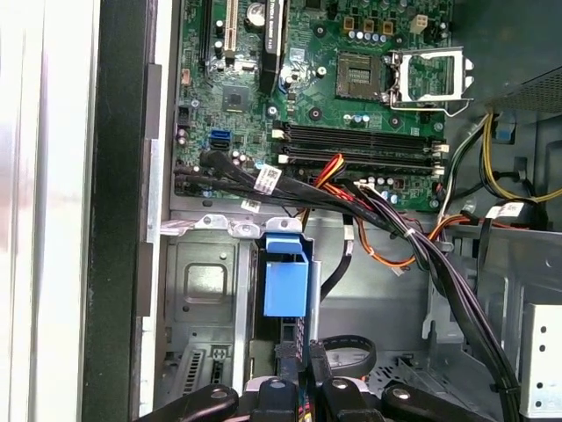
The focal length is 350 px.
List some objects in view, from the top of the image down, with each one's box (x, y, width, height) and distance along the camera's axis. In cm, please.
1. green motherboard: [173, 0, 279, 211], 30.7 cm
2. black cable bundle: [205, 151, 315, 271], 21.7 cm
3. black cable bundle: [321, 215, 33, 87], 27.0 cm
4. blue plastic latch: [264, 234, 45, 83], 16.8 cm

